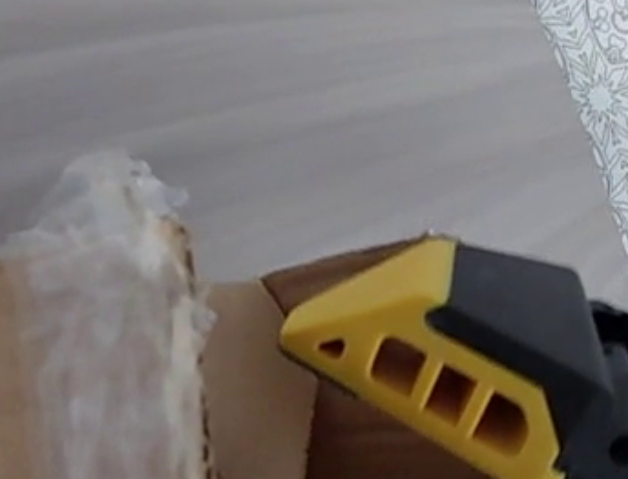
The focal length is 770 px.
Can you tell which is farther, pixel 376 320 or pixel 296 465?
pixel 296 465

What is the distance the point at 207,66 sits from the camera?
1.445 feet

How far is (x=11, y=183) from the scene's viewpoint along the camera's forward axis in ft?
1.136

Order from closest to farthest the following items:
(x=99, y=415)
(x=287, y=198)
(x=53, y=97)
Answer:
(x=99, y=415) < (x=53, y=97) < (x=287, y=198)

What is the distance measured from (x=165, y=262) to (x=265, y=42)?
0.408 meters

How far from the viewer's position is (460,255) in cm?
14.7

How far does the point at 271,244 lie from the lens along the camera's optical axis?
435 mm

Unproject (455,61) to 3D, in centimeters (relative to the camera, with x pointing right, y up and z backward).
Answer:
(11.8, 14.4, -60.6)

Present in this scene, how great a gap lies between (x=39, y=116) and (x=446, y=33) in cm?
36.3

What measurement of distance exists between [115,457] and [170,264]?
0.026 m

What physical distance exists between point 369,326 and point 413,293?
0.010 meters

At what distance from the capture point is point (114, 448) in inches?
3.60

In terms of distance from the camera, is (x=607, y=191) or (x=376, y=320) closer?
(x=376, y=320)

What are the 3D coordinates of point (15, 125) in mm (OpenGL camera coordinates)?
(-143, 58, -354)

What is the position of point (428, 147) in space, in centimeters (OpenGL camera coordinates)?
(8.4, 6.7, -55.1)

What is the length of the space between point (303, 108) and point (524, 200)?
23.4cm

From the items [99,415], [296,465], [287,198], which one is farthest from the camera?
[287,198]

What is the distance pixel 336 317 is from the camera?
0.143 metres

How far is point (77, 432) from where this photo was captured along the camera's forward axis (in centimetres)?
9.6

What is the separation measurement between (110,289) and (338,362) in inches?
2.48

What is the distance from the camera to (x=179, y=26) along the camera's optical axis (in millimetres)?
435

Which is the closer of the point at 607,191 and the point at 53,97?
the point at 53,97

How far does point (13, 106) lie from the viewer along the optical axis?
0.356 meters
